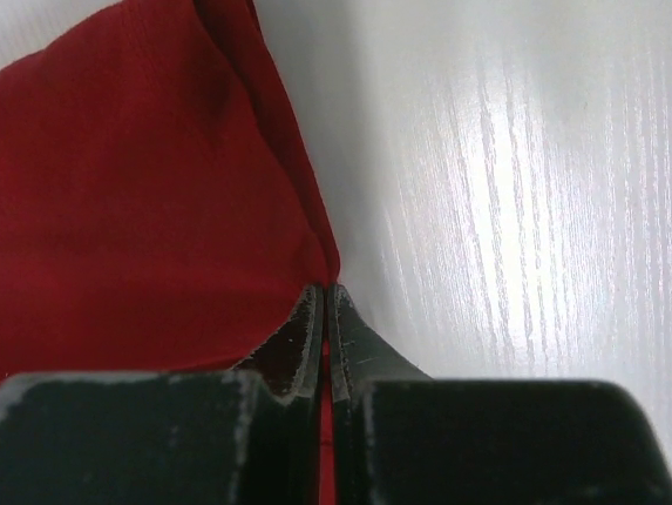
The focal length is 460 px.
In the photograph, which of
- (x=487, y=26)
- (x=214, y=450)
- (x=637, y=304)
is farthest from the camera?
(x=637, y=304)

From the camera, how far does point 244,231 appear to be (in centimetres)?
15.8

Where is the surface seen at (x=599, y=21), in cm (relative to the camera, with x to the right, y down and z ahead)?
(8.0, -7.0, 13.7)

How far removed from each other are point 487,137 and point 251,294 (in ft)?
0.318

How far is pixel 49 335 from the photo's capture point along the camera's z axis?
0.185 m

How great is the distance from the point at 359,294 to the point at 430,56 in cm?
8.6

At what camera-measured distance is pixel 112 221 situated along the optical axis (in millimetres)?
164

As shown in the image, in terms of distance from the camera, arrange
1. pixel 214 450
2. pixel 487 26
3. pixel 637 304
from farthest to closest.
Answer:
pixel 637 304, pixel 487 26, pixel 214 450

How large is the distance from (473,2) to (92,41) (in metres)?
0.121

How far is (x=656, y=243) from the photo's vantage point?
157mm

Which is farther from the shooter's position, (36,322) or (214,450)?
(36,322)

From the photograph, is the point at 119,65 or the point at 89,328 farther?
the point at 89,328

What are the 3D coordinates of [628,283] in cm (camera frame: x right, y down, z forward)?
(10.3, 1.1, 16.2)

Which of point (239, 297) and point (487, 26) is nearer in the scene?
point (487, 26)

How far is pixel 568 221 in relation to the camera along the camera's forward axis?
0.516ft

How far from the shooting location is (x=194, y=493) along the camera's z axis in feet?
0.098

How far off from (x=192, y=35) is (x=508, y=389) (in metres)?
0.142

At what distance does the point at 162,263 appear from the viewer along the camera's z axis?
167 millimetres

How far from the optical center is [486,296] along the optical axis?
16.9cm

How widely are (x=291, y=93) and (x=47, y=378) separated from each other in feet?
0.441

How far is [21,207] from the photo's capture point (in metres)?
0.169

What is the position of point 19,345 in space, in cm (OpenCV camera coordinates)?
(-13.3, 3.9, 18.9)

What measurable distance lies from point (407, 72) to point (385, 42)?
12mm
